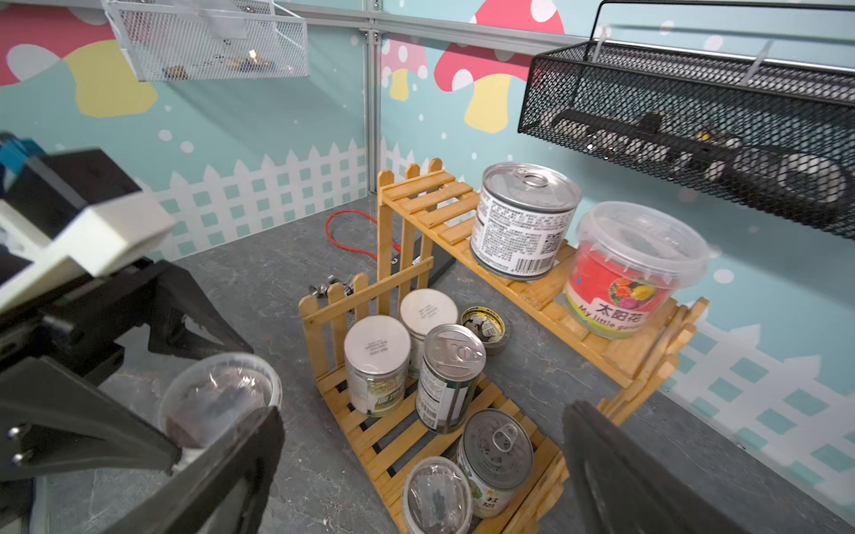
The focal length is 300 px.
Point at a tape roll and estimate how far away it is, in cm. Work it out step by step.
Location: (479, 317)
Opposite edges: (470, 307), (504, 346)
Span in pixels = sqrt((504 - 470)^2 + (346 - 307)^2) = 52 px
True span ≈ 9.7 cm
Depth = focal length * true span / span in pixels = 300 * 9.7 / 52 = 56.0 cm
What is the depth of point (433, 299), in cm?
44.9
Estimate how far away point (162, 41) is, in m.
0.42
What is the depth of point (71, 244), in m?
0.13
